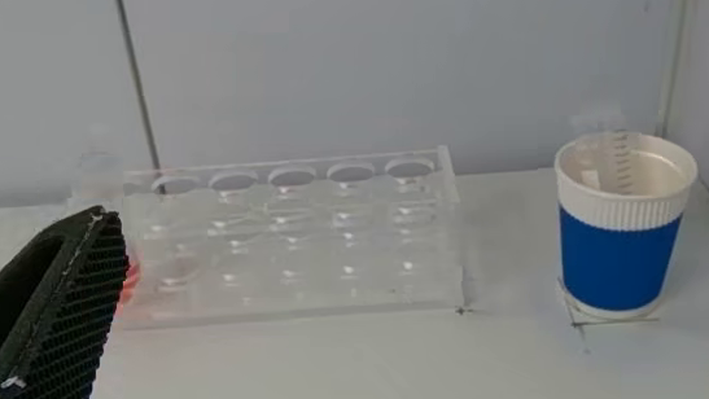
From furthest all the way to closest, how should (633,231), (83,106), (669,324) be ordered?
(83,106) > (669,324) > (633,231)

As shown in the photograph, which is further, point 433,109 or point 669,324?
point 433,109

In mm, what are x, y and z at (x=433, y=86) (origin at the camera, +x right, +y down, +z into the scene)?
(60, -85, 644)

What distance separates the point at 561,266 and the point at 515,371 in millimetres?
79

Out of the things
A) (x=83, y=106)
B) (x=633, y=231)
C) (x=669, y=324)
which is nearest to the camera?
(x=633, y=231)

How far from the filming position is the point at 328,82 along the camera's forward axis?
64.0 centimetres

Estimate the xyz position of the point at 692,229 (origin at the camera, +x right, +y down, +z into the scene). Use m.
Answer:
(0.230, 0.021, 0.566)

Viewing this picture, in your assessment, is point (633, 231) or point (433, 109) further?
point (433, 109)

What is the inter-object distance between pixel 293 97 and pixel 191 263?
0.159 m

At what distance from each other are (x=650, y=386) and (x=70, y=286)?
396 mm

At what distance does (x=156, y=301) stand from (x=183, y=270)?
3.5cm

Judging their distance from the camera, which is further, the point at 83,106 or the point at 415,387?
the point at 83,106

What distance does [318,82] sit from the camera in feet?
2.100

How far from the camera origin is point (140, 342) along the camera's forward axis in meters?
0.505

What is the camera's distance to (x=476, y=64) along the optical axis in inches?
25.08

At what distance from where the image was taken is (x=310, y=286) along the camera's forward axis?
0.530 m

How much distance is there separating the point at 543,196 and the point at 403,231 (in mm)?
117

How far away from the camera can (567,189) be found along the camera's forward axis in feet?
1.514

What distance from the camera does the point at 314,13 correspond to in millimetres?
614

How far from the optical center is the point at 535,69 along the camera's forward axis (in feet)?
2.104

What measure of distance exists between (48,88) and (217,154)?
0.132m

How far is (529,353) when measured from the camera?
471 millimetres

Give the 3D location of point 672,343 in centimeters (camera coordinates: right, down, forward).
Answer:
(18.0, 8.2, 46.8)
